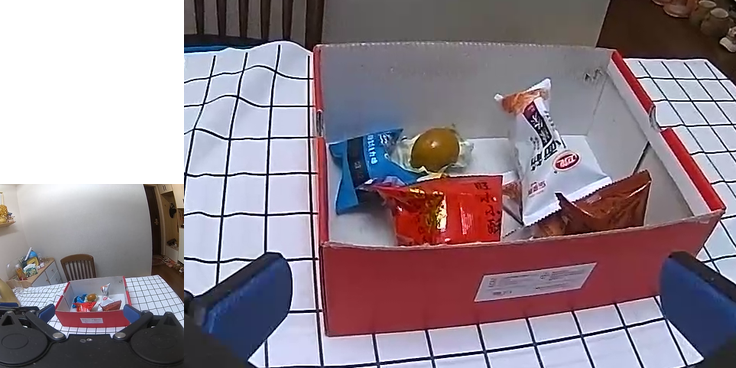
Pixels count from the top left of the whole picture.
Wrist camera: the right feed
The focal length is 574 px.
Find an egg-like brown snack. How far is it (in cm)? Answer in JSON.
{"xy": [435, 149], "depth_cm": 49.7}
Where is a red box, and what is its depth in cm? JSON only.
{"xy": [521, 282], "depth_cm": 36.1}
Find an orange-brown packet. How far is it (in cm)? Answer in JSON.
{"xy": [607, 206], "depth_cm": 40.4}
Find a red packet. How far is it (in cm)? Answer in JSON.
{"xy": [448, 218], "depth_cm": 39.2}
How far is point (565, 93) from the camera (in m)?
0.54
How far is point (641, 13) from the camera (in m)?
2.65
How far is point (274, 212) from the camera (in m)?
0.44
